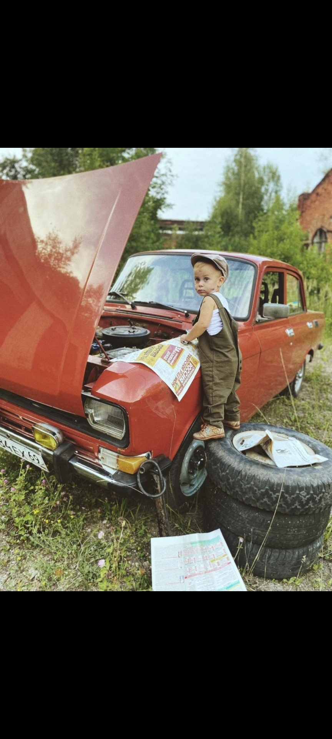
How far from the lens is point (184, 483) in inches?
101

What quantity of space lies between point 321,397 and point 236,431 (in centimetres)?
316

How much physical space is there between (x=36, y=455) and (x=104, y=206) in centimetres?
151

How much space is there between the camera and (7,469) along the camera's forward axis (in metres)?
2.95

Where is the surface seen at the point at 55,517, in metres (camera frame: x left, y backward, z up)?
(0.75, -2.52, -1.00)

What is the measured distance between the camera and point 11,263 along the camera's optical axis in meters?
2.12

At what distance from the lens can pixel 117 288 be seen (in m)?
3.69

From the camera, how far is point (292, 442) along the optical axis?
2508 millimetres

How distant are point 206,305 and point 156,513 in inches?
51.4

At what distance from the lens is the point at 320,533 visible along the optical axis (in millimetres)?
2209

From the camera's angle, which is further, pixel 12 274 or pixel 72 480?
pixel 72 480

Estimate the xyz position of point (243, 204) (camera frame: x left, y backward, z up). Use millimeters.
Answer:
(-4948, -23797, 10550)

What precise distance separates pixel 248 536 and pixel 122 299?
7.51 feet

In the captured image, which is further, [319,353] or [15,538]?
[319,353]

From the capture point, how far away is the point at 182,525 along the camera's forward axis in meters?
2.48

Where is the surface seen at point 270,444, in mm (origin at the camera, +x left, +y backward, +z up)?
(-686, -2428, -492)

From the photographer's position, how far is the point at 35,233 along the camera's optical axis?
211 cm

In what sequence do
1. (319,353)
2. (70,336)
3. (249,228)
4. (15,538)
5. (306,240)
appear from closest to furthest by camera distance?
(70,336) < (15,538) < (319,353) < (306,240) < (249,228)

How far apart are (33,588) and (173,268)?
2.69 meters

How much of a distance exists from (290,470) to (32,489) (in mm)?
1853

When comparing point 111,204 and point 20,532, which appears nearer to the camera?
point 111,204

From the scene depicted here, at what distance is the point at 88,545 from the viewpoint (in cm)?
231

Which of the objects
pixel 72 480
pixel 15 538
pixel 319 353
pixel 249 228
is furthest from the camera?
pixel 249 228
